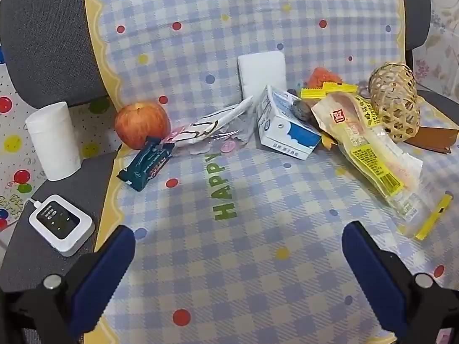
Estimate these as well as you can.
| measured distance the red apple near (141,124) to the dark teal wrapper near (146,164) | 0.068 metres |
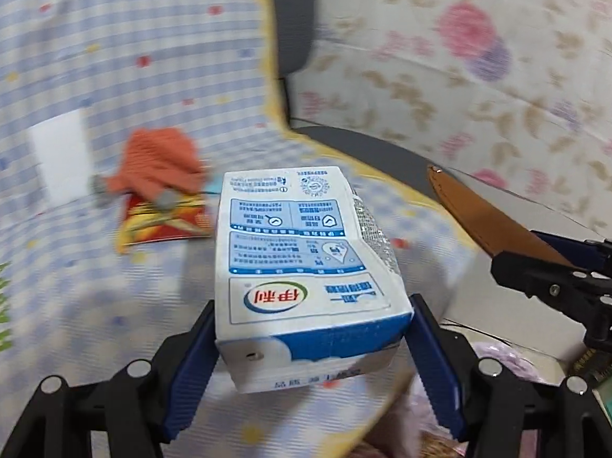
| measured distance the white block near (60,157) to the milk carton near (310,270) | 0.329 metres |
